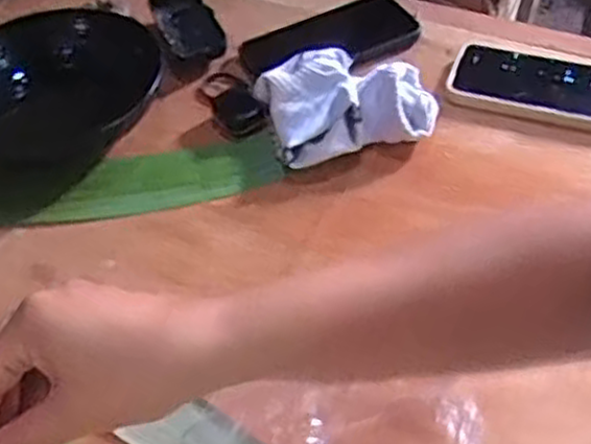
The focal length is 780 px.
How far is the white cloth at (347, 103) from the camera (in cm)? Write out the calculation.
Edge pixels: (275, 136), (436, 98)
Real size ~ 14.3 cm
Apparent size = sqrt((436 - 275)**2 + (136 - 98)**2) = 165 px
Depth = focal length * real size / apparent size = 780 * 14.3 / 165 = 67.6 cm
